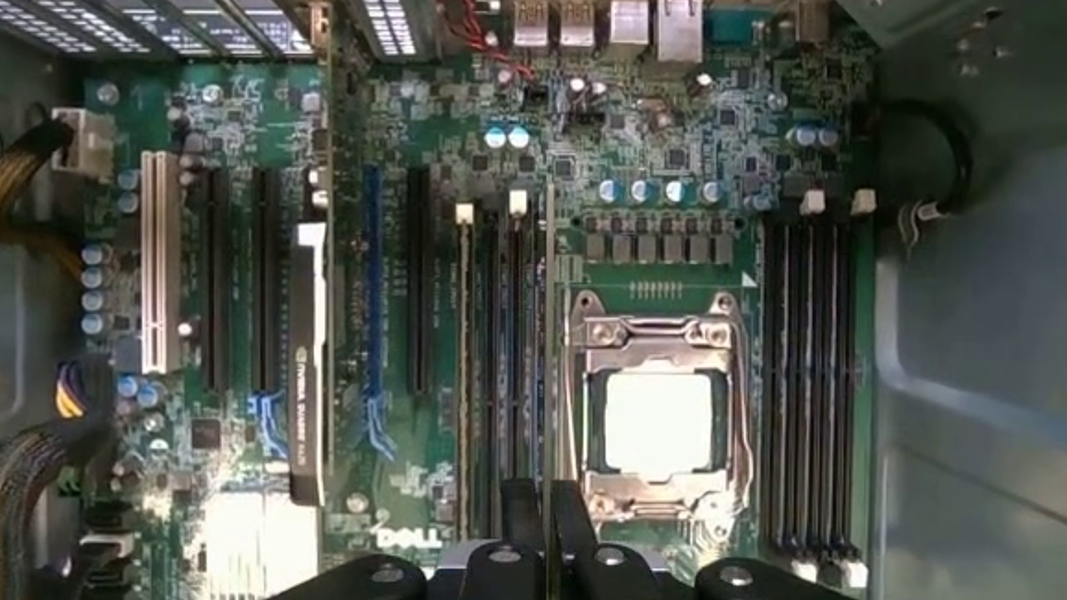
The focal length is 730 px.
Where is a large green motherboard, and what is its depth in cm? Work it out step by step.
Pixel: (527, 224)
Endpoints: (111, 354), (764, 300)
Span in pixels = sqrt((764 - 111)^2 + (354 - 300)^2) = 655 px
True span: about 26.4 cm
Depth = focal length * true span / span in pixels = 730 * 26.4 / 655 = 29.4 cm
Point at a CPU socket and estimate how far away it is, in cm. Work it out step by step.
Pixel: (658, 383)
Endpoints: (659, 316), (659, 517)
Span in pixels = 517 - 316 = 201 px
True span: about 8.2 cm
Depth = focal length * true span / span in pixels = 730 * 8.2 / 201 = 29.8 cm
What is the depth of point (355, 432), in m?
0.256
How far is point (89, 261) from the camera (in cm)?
28.3
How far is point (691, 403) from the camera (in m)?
0.291
